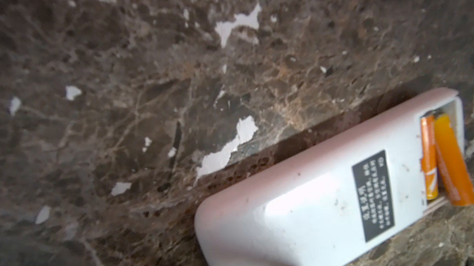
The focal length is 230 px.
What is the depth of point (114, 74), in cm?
7.8
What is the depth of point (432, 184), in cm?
11.0
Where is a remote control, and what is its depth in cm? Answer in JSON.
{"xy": [298, 218], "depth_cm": 9.0}
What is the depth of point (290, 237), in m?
0.091
